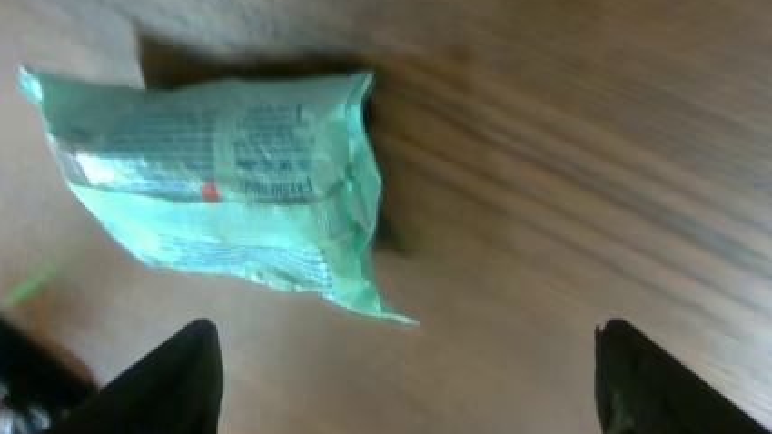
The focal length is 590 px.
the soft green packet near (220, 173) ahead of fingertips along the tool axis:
6.8 cm
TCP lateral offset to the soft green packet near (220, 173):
4.8 cm left
